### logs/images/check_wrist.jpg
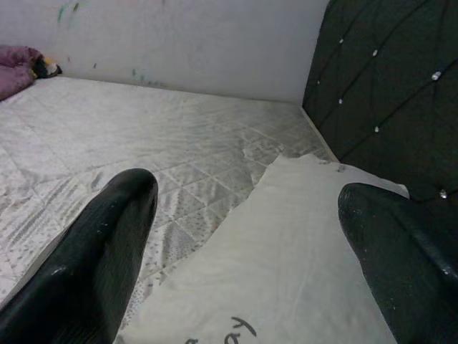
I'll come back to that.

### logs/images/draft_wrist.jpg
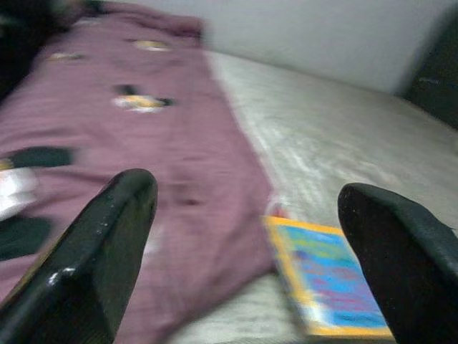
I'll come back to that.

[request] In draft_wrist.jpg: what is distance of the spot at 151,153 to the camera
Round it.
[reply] The spot at 151,153 sits 52 cm from the camera.
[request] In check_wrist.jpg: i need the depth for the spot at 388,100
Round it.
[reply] The distance from the camera to the spot at 388,100 comes out to 75 cm.
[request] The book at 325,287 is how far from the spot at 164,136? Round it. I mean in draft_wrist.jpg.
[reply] The book at 325,287 lies at a distance from the spot at 164,136 of about 38 cm.
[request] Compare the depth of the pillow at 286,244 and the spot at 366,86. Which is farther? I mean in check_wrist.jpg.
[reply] Of the pillow at 286,244 and the spot at 366,86, the more remote from the camera is the spot at 366,86.
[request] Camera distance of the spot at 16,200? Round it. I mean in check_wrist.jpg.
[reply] By my estimate, the spot at 16,200 is 65 cm from the camera.
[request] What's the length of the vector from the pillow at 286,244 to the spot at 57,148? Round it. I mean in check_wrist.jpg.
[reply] Measured point to point, the pillow at 286,244 and the spot at 57,148 are 74 cm apart.
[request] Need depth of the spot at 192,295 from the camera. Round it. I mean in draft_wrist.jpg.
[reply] Measured from the camera, the spot at 192,295 is 29 cm away.
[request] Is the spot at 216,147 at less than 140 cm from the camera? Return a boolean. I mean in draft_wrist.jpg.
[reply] true
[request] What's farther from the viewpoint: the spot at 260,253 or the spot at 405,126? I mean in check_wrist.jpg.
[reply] Of the spot at 260,253 and the spot at 405,126, the one with the larger depth is the spot at 405,126.
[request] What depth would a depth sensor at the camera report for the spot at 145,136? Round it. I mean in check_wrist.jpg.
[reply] Relative to the camera, the spot at 145,136 sits at a depth of 98 cm.
